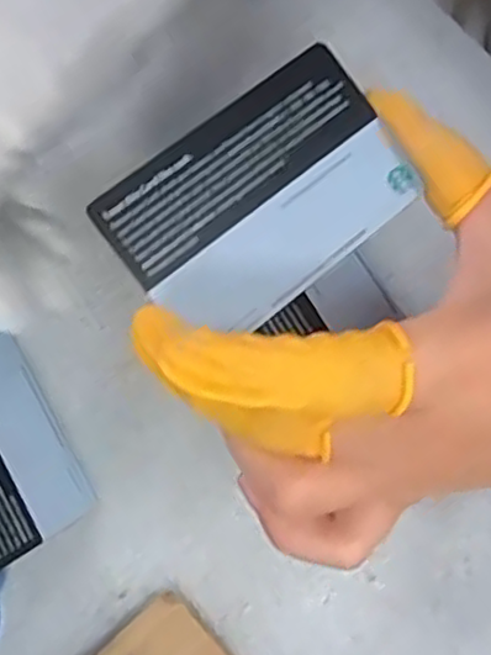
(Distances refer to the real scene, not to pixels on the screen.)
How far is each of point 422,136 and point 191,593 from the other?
185 millimetres

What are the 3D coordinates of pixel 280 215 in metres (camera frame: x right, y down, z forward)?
(0.010, -0.032, 0.217)

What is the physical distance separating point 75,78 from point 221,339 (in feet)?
0.289

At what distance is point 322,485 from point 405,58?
19.1 centimetres

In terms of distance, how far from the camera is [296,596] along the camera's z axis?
0.298m

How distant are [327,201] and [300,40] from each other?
122mm

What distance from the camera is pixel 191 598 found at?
0.982 feet

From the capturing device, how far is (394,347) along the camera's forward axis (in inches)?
6.99

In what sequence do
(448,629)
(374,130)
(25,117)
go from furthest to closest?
(448,629) > (374,130) > (25,117)

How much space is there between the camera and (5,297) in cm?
21.5

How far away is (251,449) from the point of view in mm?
198

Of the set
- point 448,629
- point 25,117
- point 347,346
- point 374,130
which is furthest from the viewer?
point 448,629

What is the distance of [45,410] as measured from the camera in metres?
0.304

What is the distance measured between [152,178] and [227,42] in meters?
0.128

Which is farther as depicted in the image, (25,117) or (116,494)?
(116,494)

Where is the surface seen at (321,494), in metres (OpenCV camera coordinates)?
(0.019, 0.040, 0.198)

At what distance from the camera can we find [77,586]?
0.989ft

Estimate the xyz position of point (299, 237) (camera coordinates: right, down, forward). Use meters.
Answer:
(0.015, -0.026, 0.218)

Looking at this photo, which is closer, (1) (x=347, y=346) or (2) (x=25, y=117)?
(1) (x=347, y=346)

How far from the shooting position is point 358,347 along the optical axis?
0.178 metres

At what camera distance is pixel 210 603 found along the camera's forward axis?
299mm

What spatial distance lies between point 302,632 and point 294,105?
0.191 m

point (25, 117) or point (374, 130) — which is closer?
point (25, 117)
